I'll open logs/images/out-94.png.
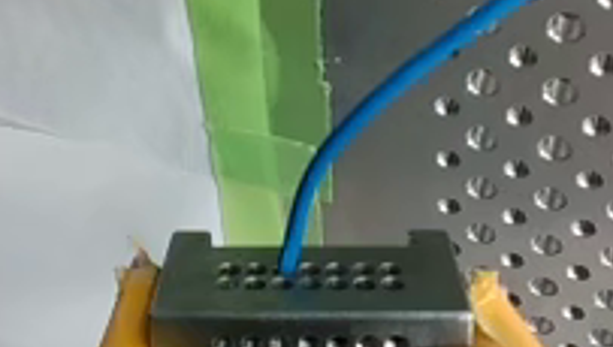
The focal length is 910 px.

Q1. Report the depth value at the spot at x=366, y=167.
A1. From the lens, the spot at x=366, y=167 is about 28.9 centimetres away.

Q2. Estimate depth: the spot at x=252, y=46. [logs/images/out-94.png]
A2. Looking through the camera, the spot at x=252, y=46 is about 27.1 centimetres away.

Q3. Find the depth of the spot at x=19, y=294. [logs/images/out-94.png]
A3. The picture puts the spot at x=19, y=294 at a depth of 44.5 centimetres.

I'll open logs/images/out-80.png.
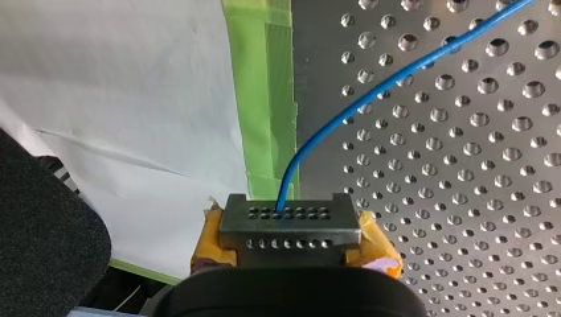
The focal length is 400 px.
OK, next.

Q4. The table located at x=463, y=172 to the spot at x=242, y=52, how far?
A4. A straight line from the table located at x=463, y=172 to the spot at x=242, y=52 would be 15.1 centimetres long.

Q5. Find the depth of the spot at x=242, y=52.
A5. Seen from the camera, the spot at x=242, y=52 lies at a depth of 23.9 centimetres.

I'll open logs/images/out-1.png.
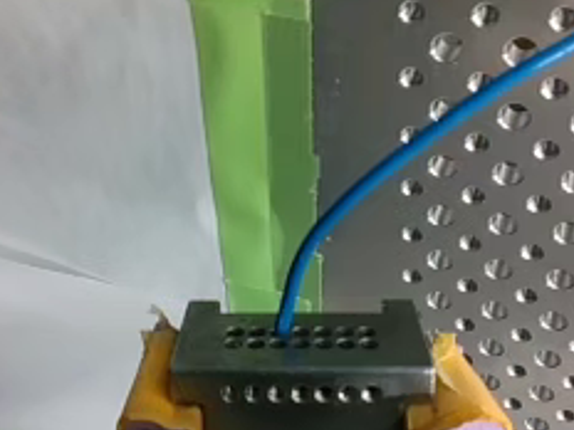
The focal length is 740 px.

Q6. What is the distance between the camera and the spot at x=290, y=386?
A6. As far as I can tell, the spot at x=290, y=386 is 12.1 centimetres from the camera.

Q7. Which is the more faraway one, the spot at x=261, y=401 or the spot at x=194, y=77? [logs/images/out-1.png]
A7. Between the spot at x=261, y=401 and the spot at x=194, y=77, the one lying at greater depth is the spot at x=194, y=77.

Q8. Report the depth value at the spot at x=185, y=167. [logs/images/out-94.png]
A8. The z-distance from the camera to the spot at x=185, y=167 is 32.4 centimetres.

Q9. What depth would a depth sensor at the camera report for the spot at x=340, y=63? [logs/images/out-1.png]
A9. The distance from the camera to the spot at x=340, y=63 is 23.2 centimetres.

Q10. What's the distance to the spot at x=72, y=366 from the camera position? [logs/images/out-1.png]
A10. The distance between the lens and the spot at x=72, y=366 is 43.0 centimetres.

